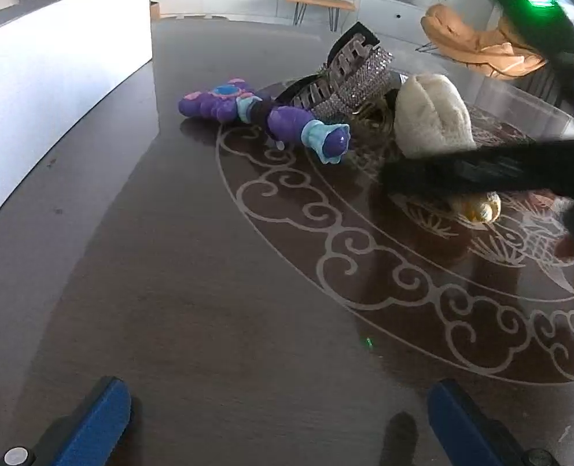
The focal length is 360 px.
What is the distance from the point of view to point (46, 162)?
21.4cm

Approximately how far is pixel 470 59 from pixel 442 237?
1922mm

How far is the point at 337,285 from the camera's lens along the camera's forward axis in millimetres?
166

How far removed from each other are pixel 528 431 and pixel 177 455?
154 millimetres

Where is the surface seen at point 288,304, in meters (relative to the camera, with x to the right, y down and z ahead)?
(0.001, 0.031, 0.156)

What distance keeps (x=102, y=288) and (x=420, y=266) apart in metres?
0.160

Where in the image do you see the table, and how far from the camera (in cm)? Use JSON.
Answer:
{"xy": [182, 318], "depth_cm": 14.4}

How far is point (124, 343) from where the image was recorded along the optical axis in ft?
0.433

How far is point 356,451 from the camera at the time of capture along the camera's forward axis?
11.1 centimetres

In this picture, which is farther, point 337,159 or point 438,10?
point 438,10

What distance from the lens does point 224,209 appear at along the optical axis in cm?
19.4

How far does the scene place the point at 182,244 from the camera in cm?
17.4

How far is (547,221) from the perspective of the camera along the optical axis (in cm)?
23.3

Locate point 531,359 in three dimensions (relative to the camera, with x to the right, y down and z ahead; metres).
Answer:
(0.129, 0.062, 0.146)

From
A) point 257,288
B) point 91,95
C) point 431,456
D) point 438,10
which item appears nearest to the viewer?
point 431,456

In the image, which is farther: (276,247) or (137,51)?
(137,51)

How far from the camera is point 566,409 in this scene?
126 mm

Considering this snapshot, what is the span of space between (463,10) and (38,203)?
3120 millimetres
